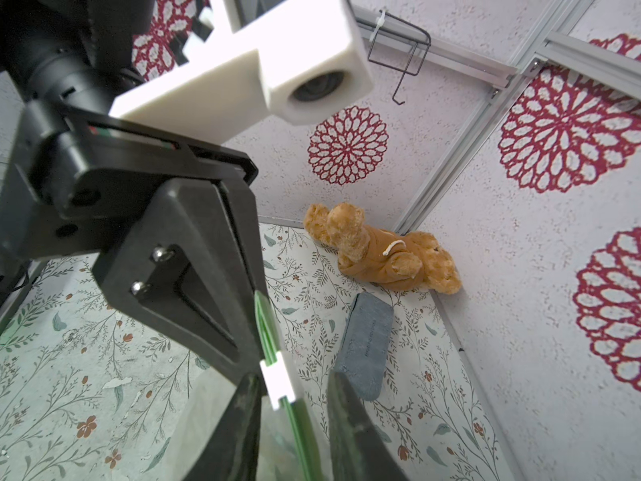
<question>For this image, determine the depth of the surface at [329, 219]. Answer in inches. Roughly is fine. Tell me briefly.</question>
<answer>In camera coordinates, the surface at [329, 219] has a depth of 18 in.</answer>
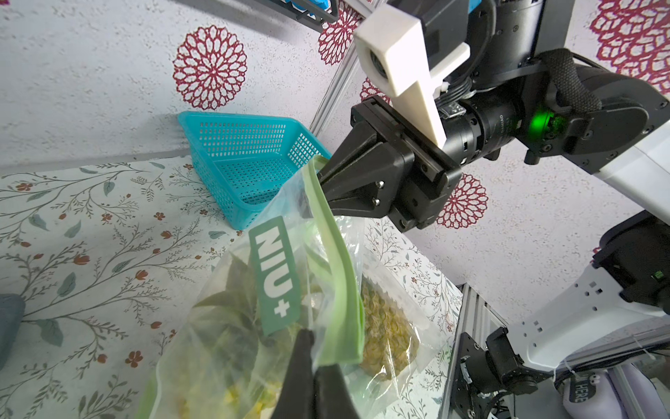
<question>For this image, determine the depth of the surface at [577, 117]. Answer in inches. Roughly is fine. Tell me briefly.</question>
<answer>In camera coordinates, the surface at [577, 117] has a depth of 7 in.</answer>
